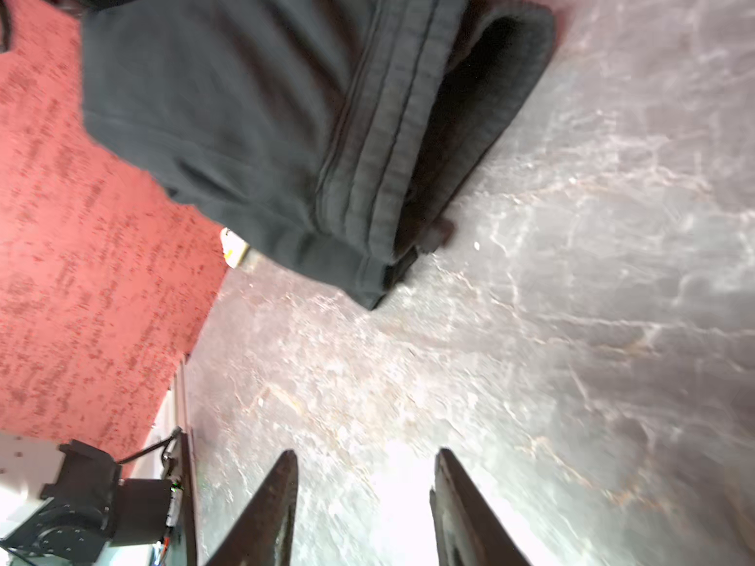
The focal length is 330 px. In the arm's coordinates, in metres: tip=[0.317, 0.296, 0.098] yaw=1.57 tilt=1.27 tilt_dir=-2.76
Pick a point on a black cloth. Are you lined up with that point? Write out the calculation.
Black cloth: at (312, 118)
Where the gripper would land if lowered vertically: (507, 488)
Offset right in the picture ≈ -0.005 m
Offset up in the picture ≈ 0.153 m
Picture right, in the arm's axes = (cos(yaw), sin(yaw)) = (cos(1.57), sin(1.57)) = (0.001, 1.000)
Picture up, in the arm's axes = (-sin(yaw), cos(yaw)) = (-1.000, 0.001)
Move = offset right · picture right + offset up · picture up = -0.005 · (0.001, 1.000) + 0.153 · (-1.000, 0.001) = (-0.153, -0.005) m
Goal = tip + move = (0.317, 0.296) + (-0.153, -0.005) = (0.164, 0.291) m
Length of the move = √((-0.153)² + (-0.005)²) = 0.153 m
Lined up (within 0.02 m)? 0.153 ≥ 0.02, so no
